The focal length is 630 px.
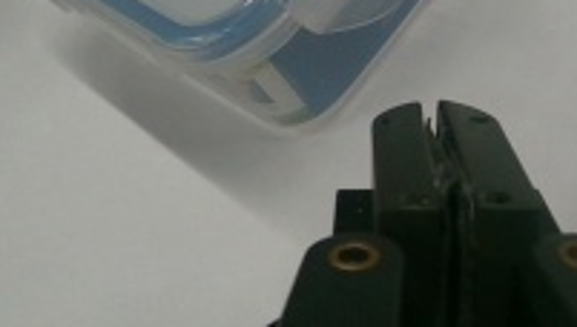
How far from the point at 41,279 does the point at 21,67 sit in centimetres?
9.4

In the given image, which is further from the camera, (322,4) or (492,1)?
(492,1)

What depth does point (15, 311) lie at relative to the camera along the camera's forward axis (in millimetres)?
194

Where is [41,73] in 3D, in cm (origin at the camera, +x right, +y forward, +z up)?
(-9.0, 24.3, 3.4)

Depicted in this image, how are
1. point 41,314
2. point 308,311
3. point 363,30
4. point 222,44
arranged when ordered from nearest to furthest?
point 308,311, point 222,44, point 363,30, point 41,314

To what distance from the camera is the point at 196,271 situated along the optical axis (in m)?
0.171

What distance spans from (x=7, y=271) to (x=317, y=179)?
10.2 centimetres

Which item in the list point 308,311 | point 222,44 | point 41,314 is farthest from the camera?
point 41,314

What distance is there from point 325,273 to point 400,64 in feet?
0.373

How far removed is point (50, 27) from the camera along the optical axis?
0.255 m

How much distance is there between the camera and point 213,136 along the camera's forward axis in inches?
7.48

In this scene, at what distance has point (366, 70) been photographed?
173 mm

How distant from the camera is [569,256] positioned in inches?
2.59

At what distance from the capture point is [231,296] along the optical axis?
16.2 cm

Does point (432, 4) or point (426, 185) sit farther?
point (432, 4)

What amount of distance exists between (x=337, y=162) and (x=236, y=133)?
0.117 ft

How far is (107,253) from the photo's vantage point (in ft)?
0.617

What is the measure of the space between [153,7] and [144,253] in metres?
0.070

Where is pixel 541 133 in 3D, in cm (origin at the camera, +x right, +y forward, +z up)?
(6.0, 14.2, 0.7)

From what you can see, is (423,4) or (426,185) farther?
(423,4)

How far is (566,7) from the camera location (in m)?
0.154

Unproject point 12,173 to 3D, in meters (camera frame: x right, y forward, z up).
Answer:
(-0.090, 0.223, -0.003)
